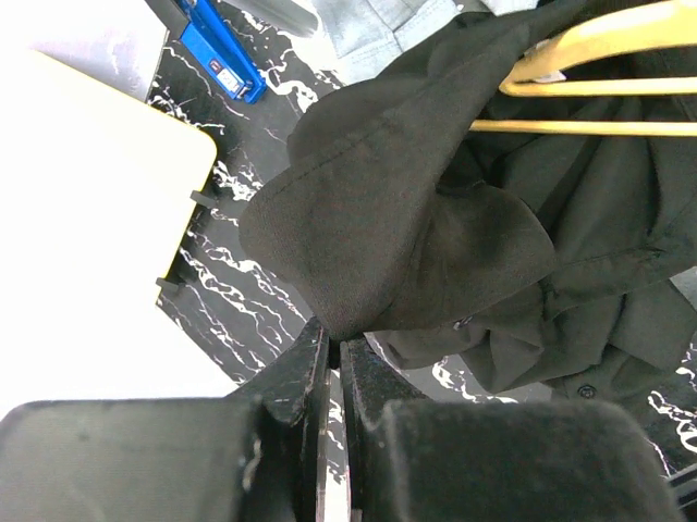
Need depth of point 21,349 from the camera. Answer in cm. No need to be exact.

53 cm

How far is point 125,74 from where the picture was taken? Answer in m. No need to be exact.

0.52 m

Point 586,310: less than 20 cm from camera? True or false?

False

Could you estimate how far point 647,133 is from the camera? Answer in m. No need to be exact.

0.25 m

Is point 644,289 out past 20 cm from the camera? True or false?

True

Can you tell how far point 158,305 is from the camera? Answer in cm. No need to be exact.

65 cm

